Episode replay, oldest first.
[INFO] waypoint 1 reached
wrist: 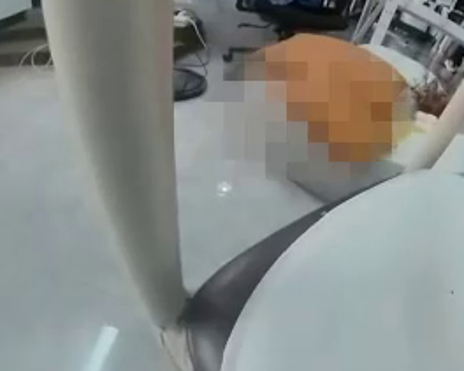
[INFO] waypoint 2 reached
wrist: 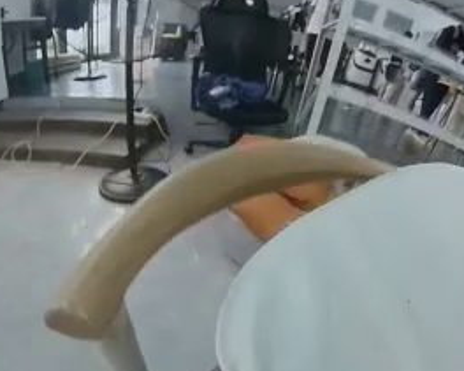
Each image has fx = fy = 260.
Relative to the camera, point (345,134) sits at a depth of 233 cm.
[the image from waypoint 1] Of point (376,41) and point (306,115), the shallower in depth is point (306,115).
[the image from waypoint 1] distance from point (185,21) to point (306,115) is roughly 151 cm
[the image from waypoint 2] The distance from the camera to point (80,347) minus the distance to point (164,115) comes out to -161 cm.
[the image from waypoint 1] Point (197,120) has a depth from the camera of 124 cm.
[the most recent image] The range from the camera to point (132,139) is 154 cm.
